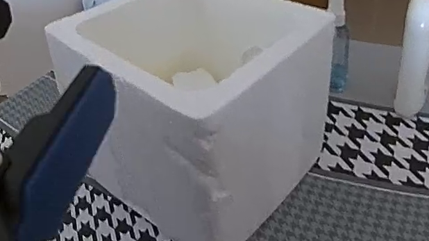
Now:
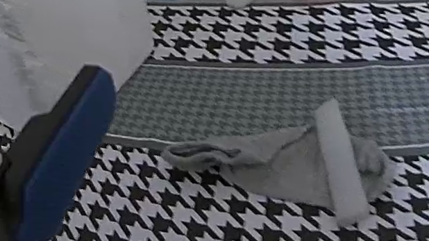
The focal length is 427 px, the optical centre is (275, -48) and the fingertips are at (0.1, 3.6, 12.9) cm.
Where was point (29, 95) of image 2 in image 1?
[205, 221]
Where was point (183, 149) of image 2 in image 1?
out of view
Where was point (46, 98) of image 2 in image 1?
[224, 224]
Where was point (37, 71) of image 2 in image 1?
[220, 201]
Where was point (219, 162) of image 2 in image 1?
out of view
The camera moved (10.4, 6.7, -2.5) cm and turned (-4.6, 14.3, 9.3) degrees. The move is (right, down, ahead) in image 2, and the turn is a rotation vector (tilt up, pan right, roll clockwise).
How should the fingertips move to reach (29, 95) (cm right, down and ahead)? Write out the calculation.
Match in image 1: (205, 221)
Lens distortion: too large to triangulate
Estimated depth ≈ 27.1 cm
Right of the camera ≈ -18.7 cm
Down from the camera ≈ 10.9 cm
Offset = (right, down, depth) - fingertips = (-18.7, 10.9, 27.1) - (0.1, 3.6, 12.9) = (-18.8, 7.3, 14.2) cm
Would closing now pinch that exact spot? no
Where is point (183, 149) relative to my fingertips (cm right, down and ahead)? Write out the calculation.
Match in image 1: out of view, so can't triangulate
Estimated depth ≈ 26.9 cm
Right of the camera ≈ -6.4 cm
Down from the camera ≈ 13.7 cm
Offset = (right, down, depth) - fingertips = (-6.4, 13.7, 26.9) - (0.1, 3.6, 12.9) = (-6.5, 10.1, 14.0) cm
Would closing now pinch that exact spot? no
